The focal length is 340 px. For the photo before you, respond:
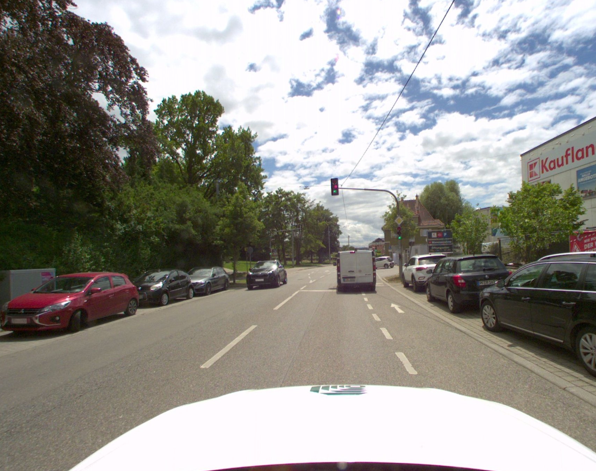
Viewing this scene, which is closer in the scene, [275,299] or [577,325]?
[577,325]

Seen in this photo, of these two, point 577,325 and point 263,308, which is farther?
point 263,308

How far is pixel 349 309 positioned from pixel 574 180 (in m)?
28.7

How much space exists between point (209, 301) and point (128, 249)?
7277 millimetres

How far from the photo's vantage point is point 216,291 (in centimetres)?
1987

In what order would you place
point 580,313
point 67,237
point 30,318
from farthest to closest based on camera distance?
point 67,237 > point 30,318 > point 580,313

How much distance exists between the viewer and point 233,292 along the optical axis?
59.0ft

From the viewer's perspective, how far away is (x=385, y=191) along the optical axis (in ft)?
68.0

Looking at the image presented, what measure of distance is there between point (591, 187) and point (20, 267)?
35.5 m

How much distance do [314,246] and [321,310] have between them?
65646 mm

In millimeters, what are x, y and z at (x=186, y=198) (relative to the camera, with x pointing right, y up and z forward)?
(-7457, 2420, 24325)

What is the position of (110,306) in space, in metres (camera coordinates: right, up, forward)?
(-5.58, -2.14, 10.77)

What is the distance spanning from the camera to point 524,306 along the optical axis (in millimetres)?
4971

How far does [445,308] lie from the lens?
362 inches

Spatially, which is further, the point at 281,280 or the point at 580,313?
the point at 281,280

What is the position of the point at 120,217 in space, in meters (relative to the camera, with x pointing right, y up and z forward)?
(-9.24, 0.89, 19.13)

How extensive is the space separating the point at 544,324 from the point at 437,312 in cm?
418

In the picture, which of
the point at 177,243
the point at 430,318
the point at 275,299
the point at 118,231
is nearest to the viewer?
the point at 430,318

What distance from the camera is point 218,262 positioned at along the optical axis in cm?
3017

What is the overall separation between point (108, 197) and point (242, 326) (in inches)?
590

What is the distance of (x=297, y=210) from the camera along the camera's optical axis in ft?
243

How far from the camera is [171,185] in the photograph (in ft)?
80.7

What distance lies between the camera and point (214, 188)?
34312 millimetres
